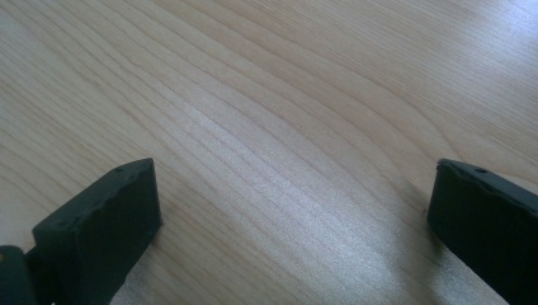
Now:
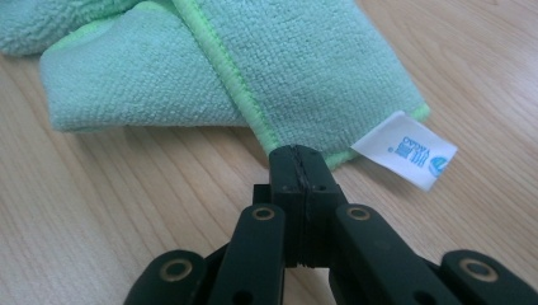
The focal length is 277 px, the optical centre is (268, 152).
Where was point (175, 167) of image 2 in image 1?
[119, 14]
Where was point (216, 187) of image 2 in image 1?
[154, 21]
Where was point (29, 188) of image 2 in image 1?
out of view
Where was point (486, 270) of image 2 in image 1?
on the gripper
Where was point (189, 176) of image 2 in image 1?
[131, 18]
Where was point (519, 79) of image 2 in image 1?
out of view
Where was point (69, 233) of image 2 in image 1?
[31, 63]
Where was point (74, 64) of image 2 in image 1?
out of view
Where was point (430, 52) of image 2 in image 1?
out of view
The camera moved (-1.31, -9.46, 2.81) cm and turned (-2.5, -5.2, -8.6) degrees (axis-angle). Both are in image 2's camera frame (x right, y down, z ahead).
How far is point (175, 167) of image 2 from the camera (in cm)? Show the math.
Same point in image 1: (119, 14)
Lens distortion: small
Corrected for the turn = (119, 14) rotated by (2.5, 5.2, 8.6) degrees = (169, -14)
Disparity in y = -14 - 167 = -181 px
Pixels from centre = -14 - 152 = -166 px
Depth = (focal length · move down - pixels from centre · move ahead) / disparity = (277 · (-9.46) - (-166) · 2.81) / (-181) = (-2620.42 - (-466.46)) / (-181) = -2153.96 / (-181) = 11.9 cm
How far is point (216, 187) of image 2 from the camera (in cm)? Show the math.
Same point in image 1: (154, 21)
Lens distortion: small
Corrected for the turn = (154, 21) rotated by (2.5, 5.2, 8.6) degrees = (201, -4)
Disparity in y = -4 - 187 = -191 px
Pixels from centre = -4 - 152 = -156 px
Depth = (focal length · move down - pixels from centre · move ahead) / disparity = (277 · (-9.46) - (-156) · 2.81) / (-191) = (-2620.42 - (-438.36)) / (-191) = -2182.06 / (-191) = 11.4 cm
